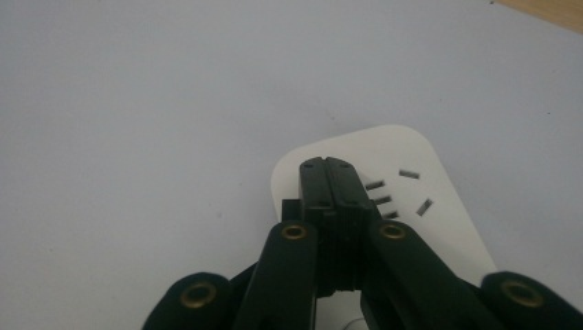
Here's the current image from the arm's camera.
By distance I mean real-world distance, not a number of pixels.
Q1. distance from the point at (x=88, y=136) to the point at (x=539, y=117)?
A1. 0.245 meters.

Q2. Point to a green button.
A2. I'd need a view that shows the green button, and this one doesn't.

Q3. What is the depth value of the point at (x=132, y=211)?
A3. 0.145 meters.

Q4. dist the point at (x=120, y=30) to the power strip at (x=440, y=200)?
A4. 0.216 meters.

